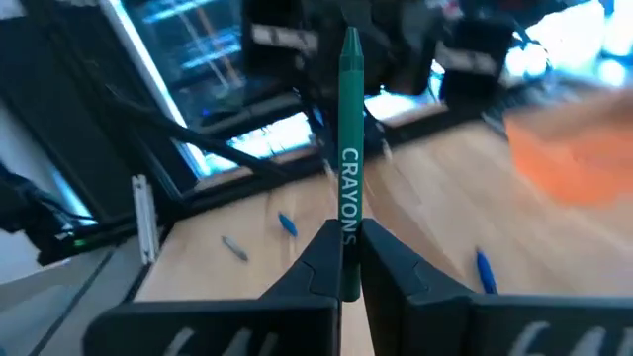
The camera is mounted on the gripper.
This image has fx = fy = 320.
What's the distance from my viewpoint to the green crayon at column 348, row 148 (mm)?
About 100 millimetres from the camera.

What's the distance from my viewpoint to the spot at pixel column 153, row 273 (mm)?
About 475 millimetres from the camera.

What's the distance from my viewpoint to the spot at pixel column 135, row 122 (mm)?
About 522 millimetres from the camera.

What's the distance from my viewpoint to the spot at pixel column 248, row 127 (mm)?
About 910 millimetres from the camera.

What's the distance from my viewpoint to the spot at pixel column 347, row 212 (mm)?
About 101 millimetres from the camera.

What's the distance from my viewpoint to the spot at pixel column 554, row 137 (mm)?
About 425 millimetres from the camera.

